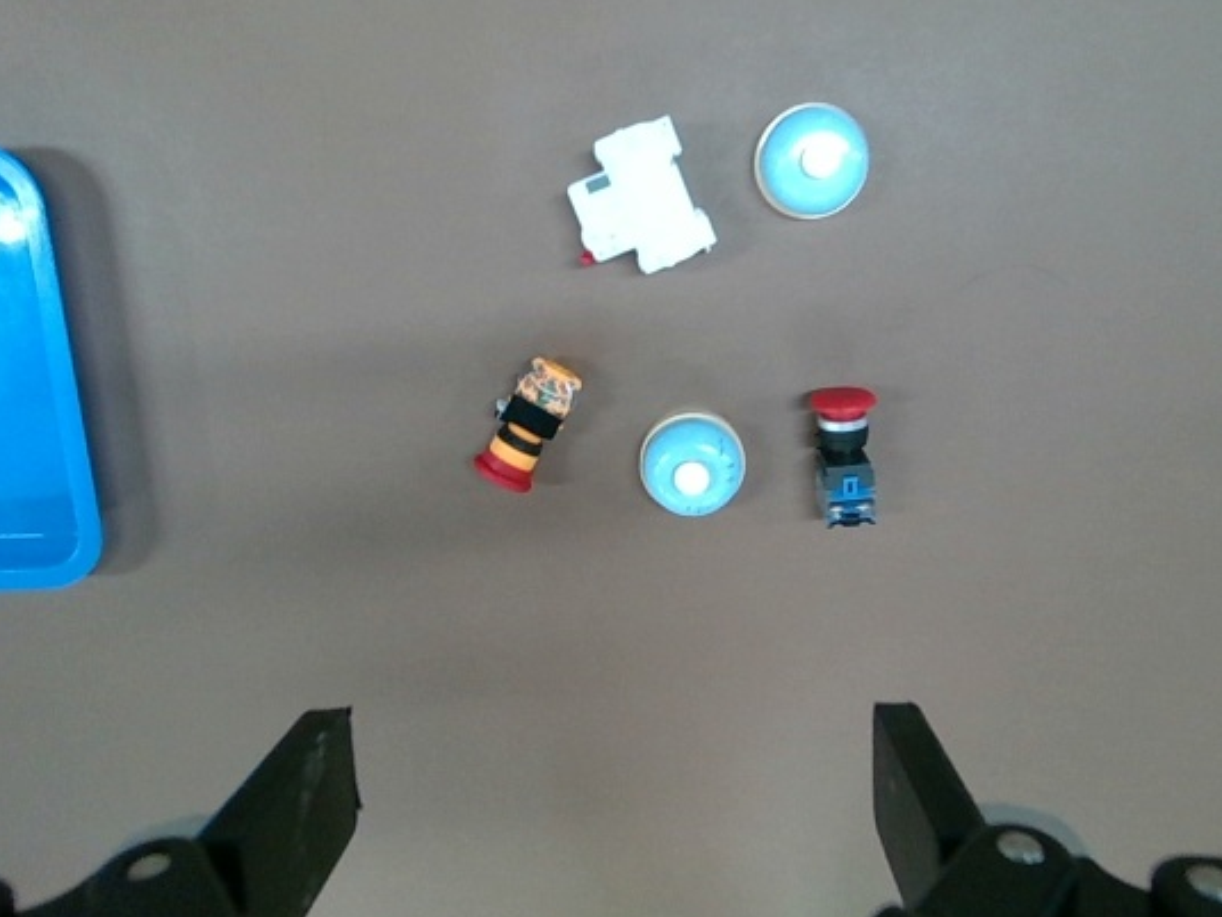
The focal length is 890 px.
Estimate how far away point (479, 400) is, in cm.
54.0
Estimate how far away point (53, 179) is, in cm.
51.3
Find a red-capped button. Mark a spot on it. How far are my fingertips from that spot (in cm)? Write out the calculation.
Where the fingertips would meet: pixel (612, 721), depth ≈ 16.4 cm
Red-capped button: pixel (844, 402), depth ≈ 50.8 cm
Forward = object depth − fingertip depth = 50.8 − 16.4 = 34.4 cm
Right of the fingertips ≈ 11.1 cm
Down from the fingertips ≈ -5.9 cm
Straight-line distance = √(forward² + right² + down²) = √(34.4² + 11.1² + (-5.9)²) = 36.6 cm
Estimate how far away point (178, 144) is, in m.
0.509
